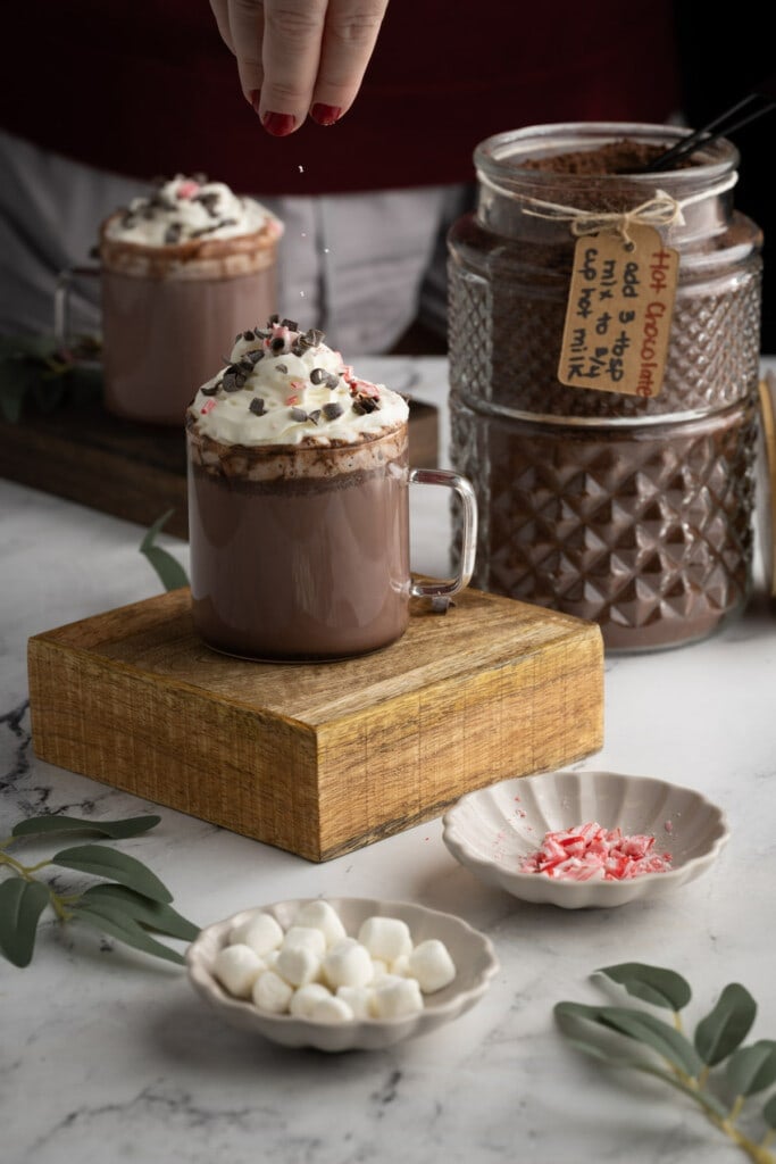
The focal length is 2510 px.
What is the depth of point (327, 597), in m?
0.946
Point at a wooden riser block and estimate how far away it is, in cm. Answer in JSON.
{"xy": [317, 720], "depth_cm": 90.0}
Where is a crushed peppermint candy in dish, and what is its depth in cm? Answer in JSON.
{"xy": [591, 850], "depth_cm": 88.7}
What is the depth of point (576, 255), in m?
1.024
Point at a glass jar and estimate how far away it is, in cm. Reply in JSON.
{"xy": [592, 448], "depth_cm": 105.1}
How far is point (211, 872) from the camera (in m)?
0.904
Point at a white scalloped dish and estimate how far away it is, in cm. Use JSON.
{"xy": [351, 1030], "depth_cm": 77.9}
